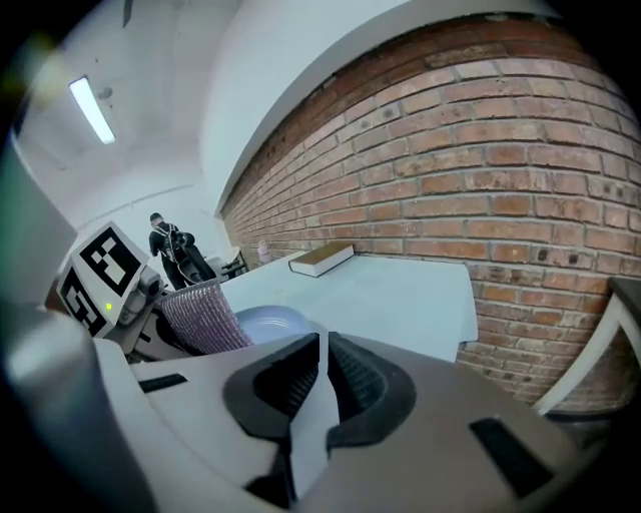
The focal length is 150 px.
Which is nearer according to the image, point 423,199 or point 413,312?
point 413,312

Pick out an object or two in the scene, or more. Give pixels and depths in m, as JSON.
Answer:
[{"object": "scrubber", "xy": [205, 316], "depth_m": 0.130}]

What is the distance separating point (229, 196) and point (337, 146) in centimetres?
182.1

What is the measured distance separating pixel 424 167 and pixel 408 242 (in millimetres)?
234

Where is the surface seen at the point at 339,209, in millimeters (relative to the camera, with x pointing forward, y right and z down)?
(616, 61, -196)

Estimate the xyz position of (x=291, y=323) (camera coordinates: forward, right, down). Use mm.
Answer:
(269, -61, 126)

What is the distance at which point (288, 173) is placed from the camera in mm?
765

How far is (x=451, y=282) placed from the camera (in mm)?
287

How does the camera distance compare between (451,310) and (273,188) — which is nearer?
(451,310)

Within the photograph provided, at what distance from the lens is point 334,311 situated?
0.309m

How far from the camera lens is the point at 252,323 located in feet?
0.972

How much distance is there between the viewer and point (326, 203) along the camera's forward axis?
0.655 metres

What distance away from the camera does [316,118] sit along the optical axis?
512 mm

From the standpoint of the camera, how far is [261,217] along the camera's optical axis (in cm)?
119.6

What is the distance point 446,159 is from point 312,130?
54.1cm

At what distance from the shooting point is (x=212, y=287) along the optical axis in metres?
0.130

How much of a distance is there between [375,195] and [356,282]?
301mm

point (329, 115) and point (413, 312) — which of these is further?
point (329, 115)
